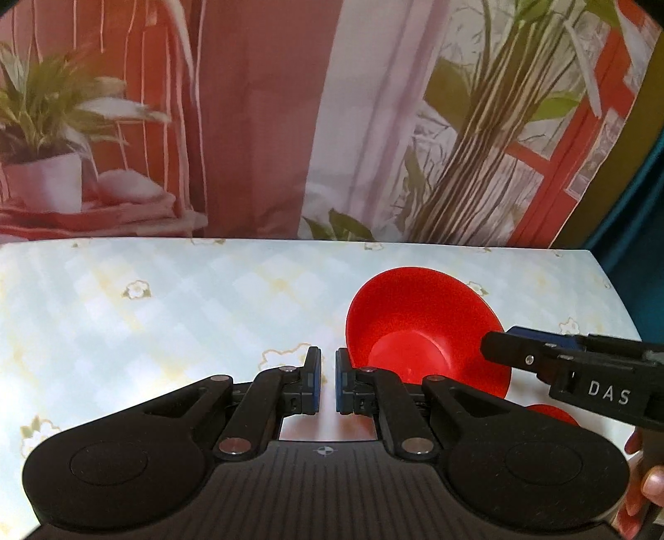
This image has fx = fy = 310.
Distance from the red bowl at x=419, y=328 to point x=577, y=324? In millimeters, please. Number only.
222
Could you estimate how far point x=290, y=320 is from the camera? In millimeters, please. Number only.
219
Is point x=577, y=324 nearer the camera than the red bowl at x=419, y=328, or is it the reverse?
red bowl at x=419, y=328
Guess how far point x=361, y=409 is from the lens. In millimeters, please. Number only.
96
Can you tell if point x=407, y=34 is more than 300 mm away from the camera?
Nope.
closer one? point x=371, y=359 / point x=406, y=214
point x=371, y=359
